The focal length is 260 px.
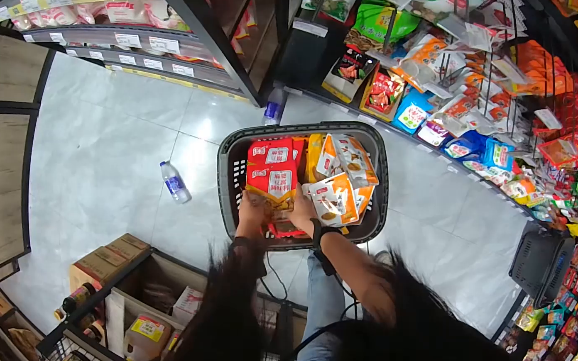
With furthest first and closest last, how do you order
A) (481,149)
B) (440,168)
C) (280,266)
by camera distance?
(280,266)
(440,168)
(481,149)

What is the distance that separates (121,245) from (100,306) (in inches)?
15.37

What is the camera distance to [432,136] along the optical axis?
100.2cm

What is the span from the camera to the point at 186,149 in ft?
3.842

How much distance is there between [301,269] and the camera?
4.253 feet

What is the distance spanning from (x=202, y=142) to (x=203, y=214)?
34.2 centimetres

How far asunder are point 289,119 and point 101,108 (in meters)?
1.073

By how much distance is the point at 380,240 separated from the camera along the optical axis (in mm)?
1204

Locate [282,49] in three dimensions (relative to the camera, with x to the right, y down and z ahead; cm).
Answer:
(-2.5, -57.9, 102.2)

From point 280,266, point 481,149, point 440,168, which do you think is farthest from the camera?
point 280,266

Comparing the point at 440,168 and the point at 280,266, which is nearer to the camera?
the point at 440,168

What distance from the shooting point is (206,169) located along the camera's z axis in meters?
1.184

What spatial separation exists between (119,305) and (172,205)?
0.571m

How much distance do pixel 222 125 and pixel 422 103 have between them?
905mm

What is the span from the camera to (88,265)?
0.784 meters

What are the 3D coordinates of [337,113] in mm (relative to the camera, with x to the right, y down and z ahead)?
(213, -293, 1079)

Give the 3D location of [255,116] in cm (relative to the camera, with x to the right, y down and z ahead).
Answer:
(-16.4, -31.9, 124.7)

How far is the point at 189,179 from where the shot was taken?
46.24 inches

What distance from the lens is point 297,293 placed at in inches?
49.19

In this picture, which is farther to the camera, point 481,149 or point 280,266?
point 280,266

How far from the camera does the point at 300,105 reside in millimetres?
1142

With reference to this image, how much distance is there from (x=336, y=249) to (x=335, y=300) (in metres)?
0.347
